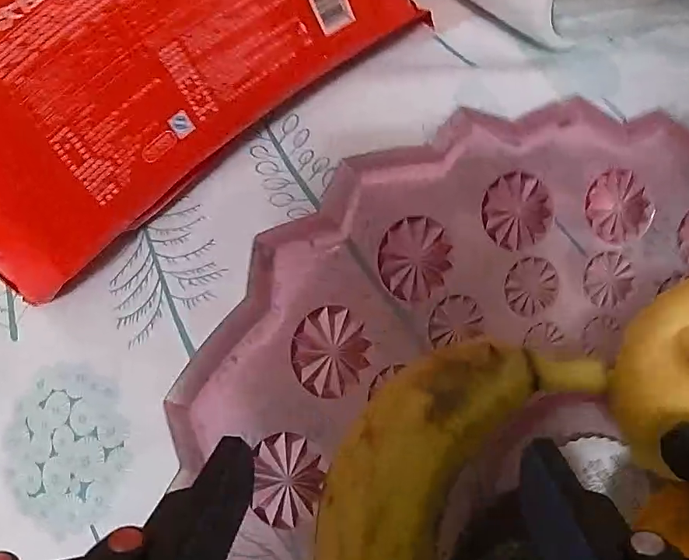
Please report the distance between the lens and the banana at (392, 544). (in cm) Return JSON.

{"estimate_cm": 10.8}

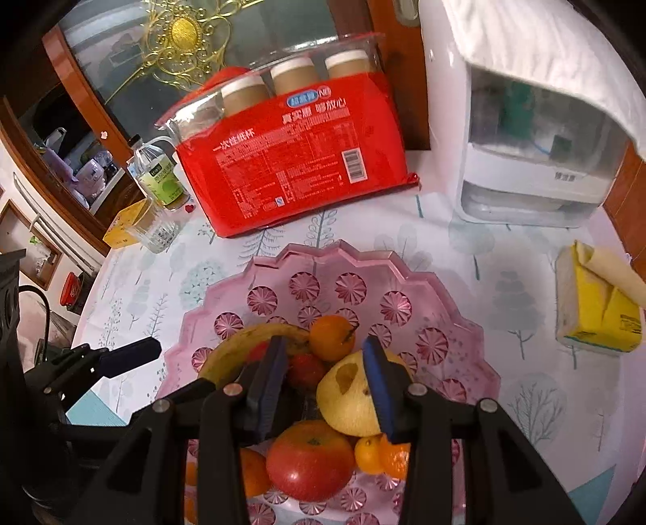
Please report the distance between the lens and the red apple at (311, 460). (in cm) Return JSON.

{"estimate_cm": 13.1}

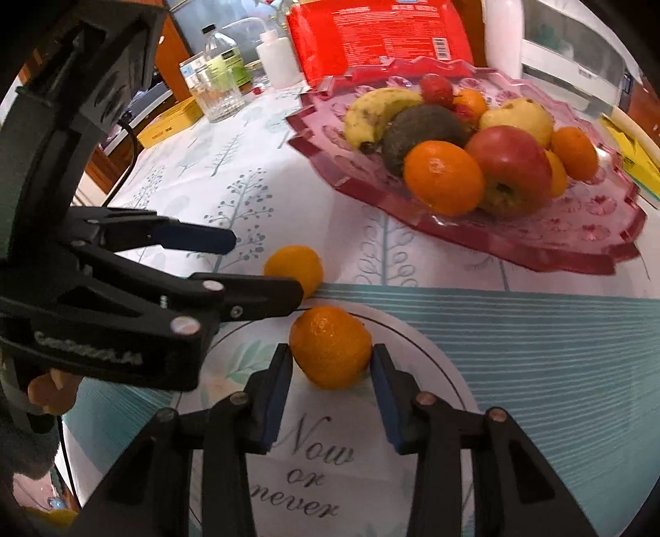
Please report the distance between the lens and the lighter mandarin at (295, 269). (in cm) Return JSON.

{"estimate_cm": 13.7}

